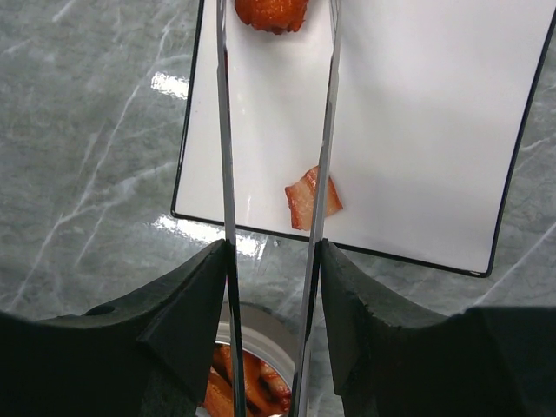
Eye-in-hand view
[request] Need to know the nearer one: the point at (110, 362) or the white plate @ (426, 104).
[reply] That would be the point at (110, 362).
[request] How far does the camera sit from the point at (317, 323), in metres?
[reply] Close to 0.258 m.
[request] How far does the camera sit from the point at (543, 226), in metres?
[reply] That's 0.231 m.
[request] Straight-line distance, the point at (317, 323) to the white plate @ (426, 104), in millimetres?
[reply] About 172 mm apart.
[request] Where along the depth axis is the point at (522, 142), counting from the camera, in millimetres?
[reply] I'd say 225 mm.
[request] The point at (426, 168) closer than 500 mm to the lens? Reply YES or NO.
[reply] YES
